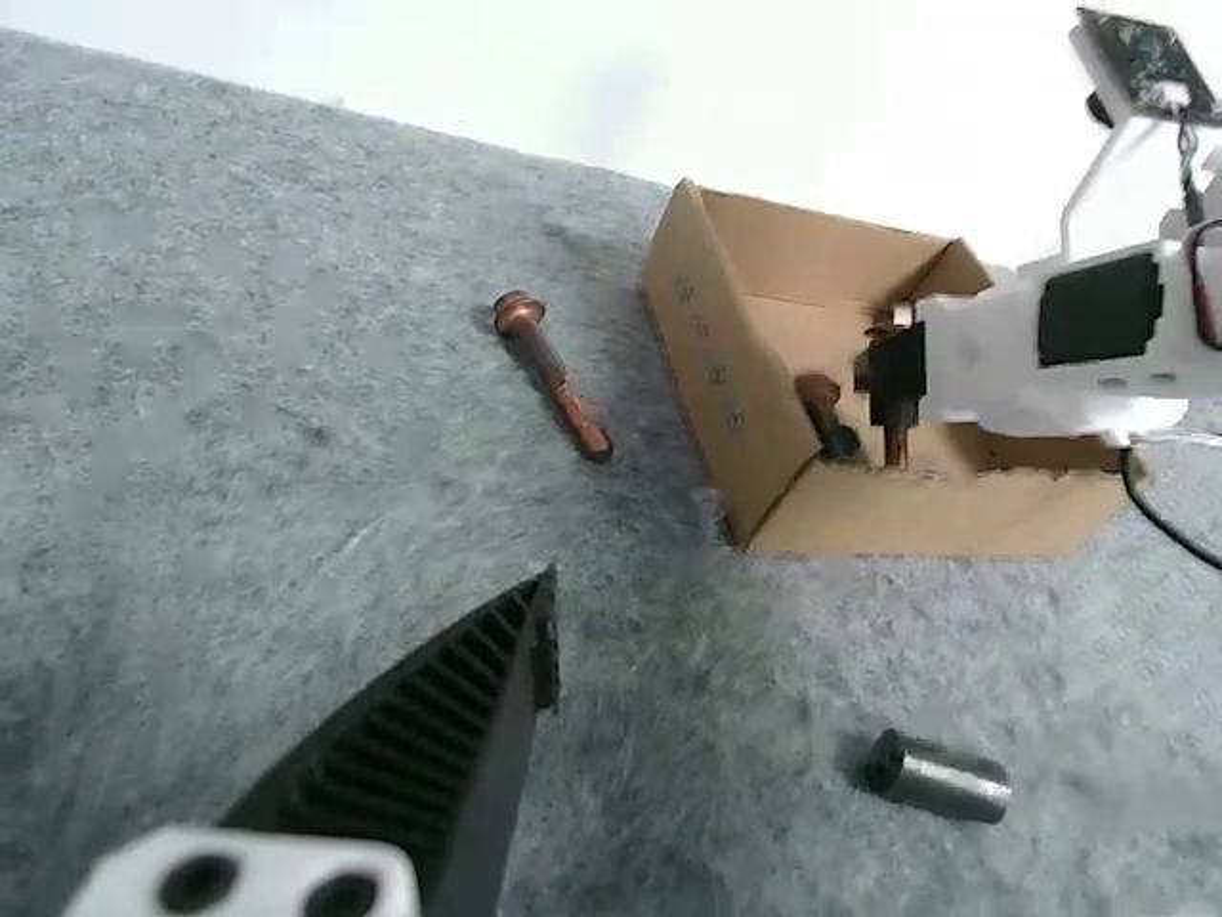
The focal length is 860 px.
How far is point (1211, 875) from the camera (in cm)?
25.3
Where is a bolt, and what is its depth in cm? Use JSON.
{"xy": [554, 373], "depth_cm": 30.6}
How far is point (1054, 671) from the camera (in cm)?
29.3
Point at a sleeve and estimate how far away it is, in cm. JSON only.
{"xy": [936, 772], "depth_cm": 23.1}
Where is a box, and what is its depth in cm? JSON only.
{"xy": [736, 373], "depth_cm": 29.3}
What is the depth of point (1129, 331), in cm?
20.2
